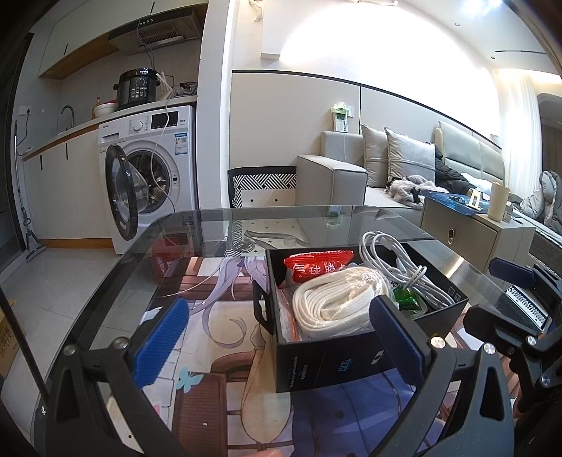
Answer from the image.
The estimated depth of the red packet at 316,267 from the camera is 187 mm.
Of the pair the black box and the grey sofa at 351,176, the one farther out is the grey sofa.
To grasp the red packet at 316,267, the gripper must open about 21 mm.
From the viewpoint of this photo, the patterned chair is 1652 mm away.
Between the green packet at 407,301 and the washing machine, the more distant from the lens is the washing machine.
